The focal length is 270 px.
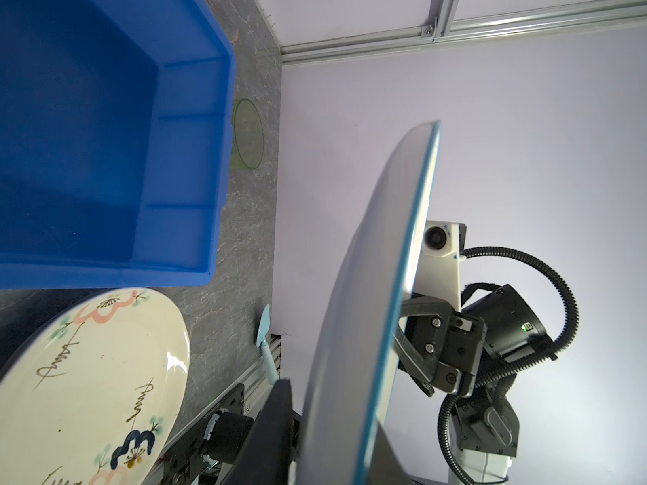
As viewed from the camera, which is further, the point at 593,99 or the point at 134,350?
the point at 593,99

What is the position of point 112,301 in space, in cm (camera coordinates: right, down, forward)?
(-19.3, 5.0, 24.0)

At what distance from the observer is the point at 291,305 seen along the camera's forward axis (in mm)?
735

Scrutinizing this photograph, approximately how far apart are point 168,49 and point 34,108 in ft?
0.467

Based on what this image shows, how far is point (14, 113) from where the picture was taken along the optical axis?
183 mm

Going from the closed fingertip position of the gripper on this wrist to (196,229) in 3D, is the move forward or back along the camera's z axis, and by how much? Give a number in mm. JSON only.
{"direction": "forward", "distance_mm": 181}

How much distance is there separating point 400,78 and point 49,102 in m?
0.695

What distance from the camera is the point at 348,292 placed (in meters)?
0.071

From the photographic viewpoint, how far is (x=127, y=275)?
0.179 meters

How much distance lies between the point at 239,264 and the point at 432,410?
53.9 cm

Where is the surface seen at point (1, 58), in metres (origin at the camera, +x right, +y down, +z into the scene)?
(-0.222, -0.118, 0.175)

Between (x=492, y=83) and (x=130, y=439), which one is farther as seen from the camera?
(x=492, y=83)

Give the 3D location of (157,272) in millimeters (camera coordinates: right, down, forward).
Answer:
(-127, 21, 203)

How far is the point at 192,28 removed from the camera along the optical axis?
0.852 feet

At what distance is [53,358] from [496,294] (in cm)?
40.5

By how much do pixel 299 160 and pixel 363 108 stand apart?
205 millimetres

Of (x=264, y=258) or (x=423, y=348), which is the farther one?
(x=264, y=258)

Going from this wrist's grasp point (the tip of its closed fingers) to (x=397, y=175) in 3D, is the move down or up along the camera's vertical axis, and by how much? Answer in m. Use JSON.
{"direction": "up", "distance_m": 0.068}

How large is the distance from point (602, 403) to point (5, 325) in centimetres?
96.9

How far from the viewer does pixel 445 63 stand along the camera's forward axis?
0.669 m

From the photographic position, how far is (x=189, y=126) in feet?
0.954

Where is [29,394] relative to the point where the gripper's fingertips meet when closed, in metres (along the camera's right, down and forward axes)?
(-0.209, 0.053, 0.095)

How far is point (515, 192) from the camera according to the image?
647 millimetres

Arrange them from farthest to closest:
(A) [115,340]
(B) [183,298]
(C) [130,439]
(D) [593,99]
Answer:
(D) [593,99]
(B) [183,298]
(C) [130,439]
(A) [115,340]

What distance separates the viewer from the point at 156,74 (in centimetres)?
30.0

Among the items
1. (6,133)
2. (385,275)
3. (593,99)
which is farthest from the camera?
(593,99)

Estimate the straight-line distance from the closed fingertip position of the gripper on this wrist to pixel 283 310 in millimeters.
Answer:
663
